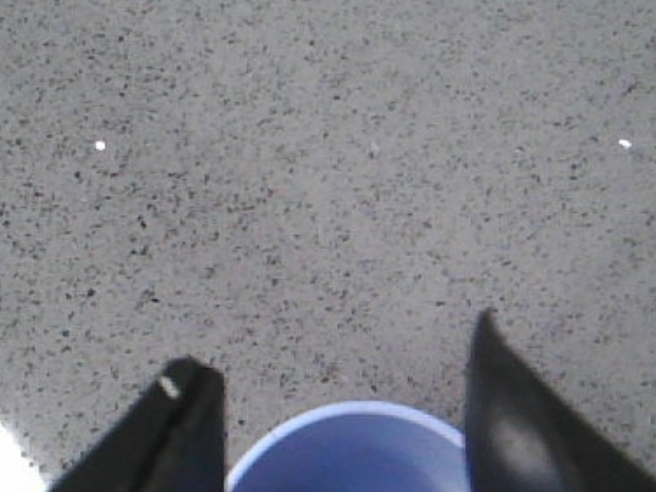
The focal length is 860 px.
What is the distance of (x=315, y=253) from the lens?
1.141 ft

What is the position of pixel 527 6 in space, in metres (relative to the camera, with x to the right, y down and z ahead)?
(0.092, -0.111, 0.393)

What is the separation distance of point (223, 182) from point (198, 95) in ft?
0.149

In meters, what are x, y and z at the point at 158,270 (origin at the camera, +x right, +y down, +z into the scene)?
(-0.068, 0.010, 0.346)

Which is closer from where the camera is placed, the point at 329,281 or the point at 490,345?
the point at 490,345

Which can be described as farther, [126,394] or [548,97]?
[548,97]

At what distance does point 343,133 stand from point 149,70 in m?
0.093

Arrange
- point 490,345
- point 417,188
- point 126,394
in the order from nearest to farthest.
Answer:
point 490,345 < point 126,394 < point 417,188

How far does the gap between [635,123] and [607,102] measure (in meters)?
0.015

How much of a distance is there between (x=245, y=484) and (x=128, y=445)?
129 millimetres

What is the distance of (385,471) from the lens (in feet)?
0.838

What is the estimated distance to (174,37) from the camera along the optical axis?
0.390 meters

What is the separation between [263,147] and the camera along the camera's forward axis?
14.43 inches

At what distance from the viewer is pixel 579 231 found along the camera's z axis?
0.349 m

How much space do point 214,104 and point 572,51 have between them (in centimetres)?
16.2

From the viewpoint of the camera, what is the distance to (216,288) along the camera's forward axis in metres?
0.343

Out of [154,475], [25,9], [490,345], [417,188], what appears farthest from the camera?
[25,9]

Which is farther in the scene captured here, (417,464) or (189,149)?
(189,149)

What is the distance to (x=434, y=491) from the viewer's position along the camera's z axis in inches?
9.75

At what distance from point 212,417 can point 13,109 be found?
306mm

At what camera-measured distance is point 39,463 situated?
12.53 inches

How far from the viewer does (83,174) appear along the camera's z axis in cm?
36.3

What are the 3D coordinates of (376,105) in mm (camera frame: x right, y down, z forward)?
(22, -61, 374)
